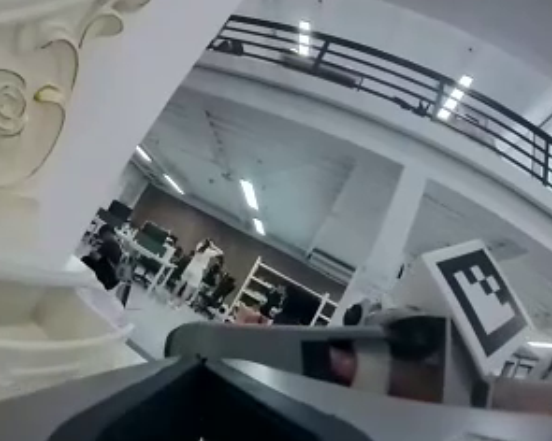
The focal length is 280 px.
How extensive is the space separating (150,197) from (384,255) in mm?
4432

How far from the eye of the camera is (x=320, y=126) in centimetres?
246.7

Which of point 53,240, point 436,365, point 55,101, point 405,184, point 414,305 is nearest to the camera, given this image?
point 436,365

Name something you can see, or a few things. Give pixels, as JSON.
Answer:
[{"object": "drawer", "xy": [4, 342]}]

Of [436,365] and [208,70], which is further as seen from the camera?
[208,70]

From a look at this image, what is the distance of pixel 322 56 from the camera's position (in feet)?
9.451

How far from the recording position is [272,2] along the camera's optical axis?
4.124 meters

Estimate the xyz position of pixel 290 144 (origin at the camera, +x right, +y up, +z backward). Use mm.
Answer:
(179, 824, -3092)

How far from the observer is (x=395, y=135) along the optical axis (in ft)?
7.941

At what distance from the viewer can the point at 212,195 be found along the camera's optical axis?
4877 millimetres

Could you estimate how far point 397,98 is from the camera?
9.295 feet

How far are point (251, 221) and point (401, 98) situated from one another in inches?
119.05

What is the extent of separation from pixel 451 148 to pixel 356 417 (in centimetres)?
278.0

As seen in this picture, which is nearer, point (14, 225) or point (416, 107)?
point (14, 225)

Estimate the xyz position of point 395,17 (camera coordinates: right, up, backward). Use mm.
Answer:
(1817, 2788, -3532)

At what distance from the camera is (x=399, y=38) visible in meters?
3.818

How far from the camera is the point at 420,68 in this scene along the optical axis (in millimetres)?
2854

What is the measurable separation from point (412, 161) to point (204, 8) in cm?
230.3
